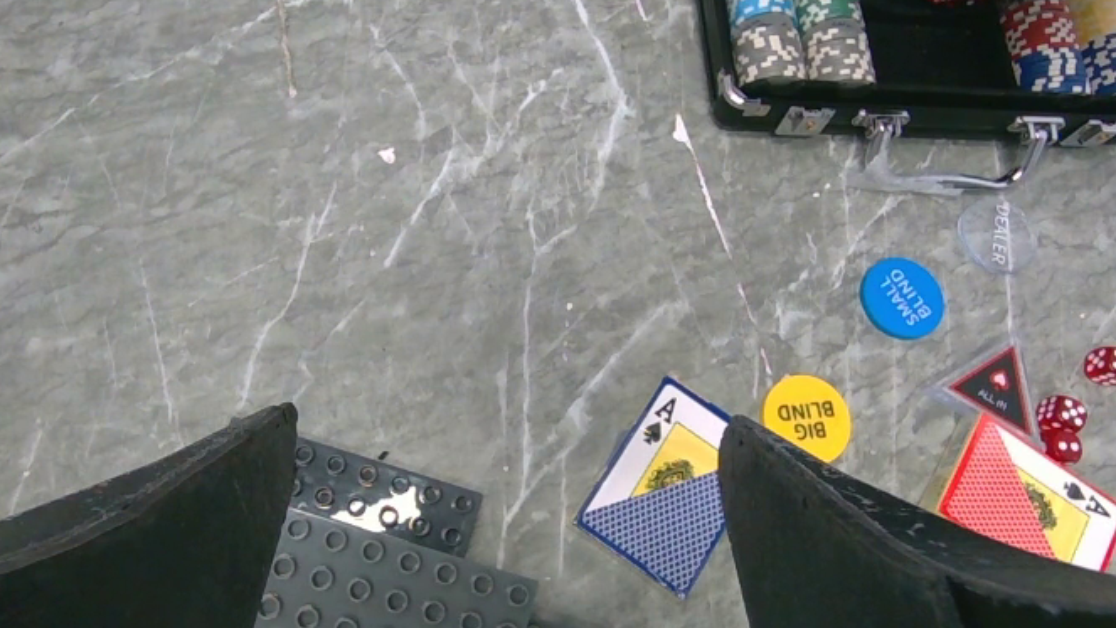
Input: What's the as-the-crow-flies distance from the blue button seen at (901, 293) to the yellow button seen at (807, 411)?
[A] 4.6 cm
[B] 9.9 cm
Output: [B] 9.9 cm
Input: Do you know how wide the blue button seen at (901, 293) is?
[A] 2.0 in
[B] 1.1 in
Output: [A] 2.0 in
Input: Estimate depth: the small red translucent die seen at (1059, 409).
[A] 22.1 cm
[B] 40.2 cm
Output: [B] 40.2 cm
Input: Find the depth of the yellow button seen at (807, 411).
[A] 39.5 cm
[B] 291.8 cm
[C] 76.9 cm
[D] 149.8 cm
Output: [A] 39.5 cm
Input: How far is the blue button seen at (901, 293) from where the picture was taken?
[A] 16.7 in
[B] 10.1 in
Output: [A] 16.7 in
